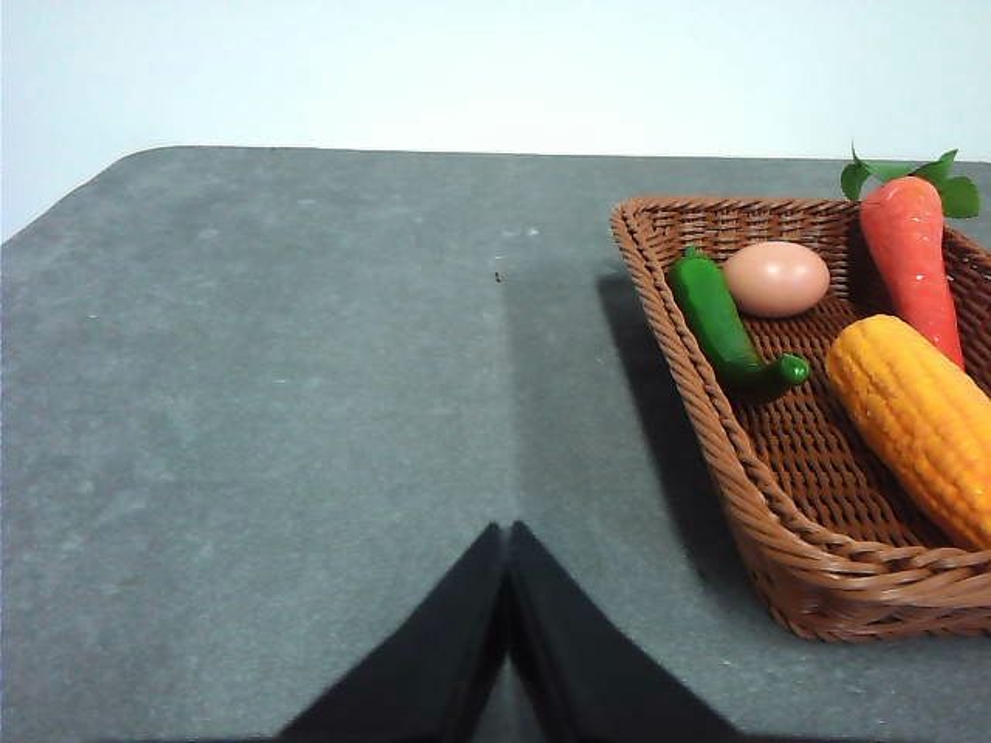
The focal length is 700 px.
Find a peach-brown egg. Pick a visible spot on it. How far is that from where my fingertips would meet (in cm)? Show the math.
Where the fingertips would meet: pixel (512, 541), depth ≈ 12.3 cm
Peach-brown egg: pixel (774, 279), depth ≈ 39.5 cm
Forward = object depth - fingertip depth = 39.5 - 12.3 = 27.2 cm
Right of the fingertips ≈ 14.9 cm
Down from the fingertips ≈ -8.2 cm
Total distance = sqrt(forward^2 + right^2 + down^2) = sqrt(27.2^2 + 14.9^2 + (-8.2)^2) = 32.1 cm
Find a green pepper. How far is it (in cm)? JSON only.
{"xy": [720, 318], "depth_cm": 36.1}
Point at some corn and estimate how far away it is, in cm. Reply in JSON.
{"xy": [917, 420], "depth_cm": 27.4}
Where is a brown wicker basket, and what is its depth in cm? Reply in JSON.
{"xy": [705, 420], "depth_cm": 24.9}
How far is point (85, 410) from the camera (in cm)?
34.9
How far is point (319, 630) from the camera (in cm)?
24.8
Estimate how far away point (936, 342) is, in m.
0.352
